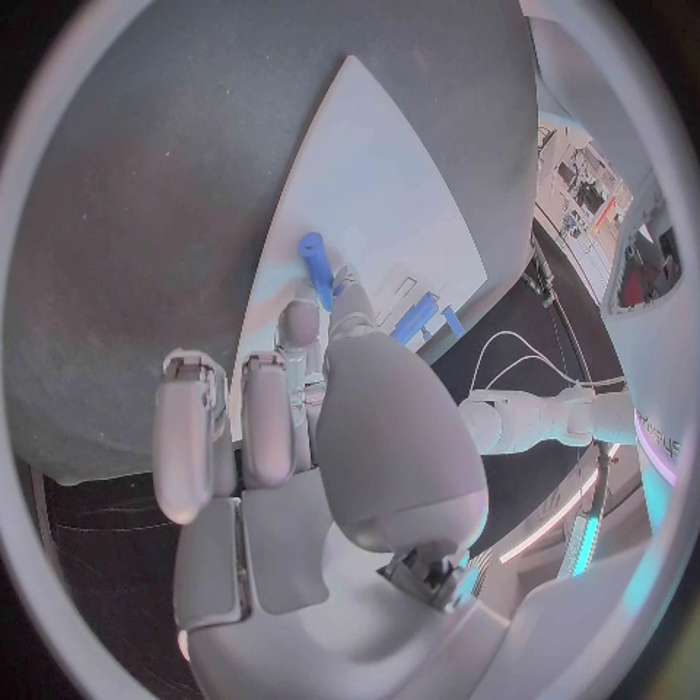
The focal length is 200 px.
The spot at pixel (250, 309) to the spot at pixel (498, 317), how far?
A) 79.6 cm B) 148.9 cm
A
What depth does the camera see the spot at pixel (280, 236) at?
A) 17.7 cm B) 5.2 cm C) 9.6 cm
C
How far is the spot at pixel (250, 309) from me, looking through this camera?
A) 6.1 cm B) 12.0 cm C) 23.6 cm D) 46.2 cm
B
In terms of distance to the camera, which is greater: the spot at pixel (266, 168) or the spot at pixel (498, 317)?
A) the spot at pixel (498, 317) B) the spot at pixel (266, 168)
A
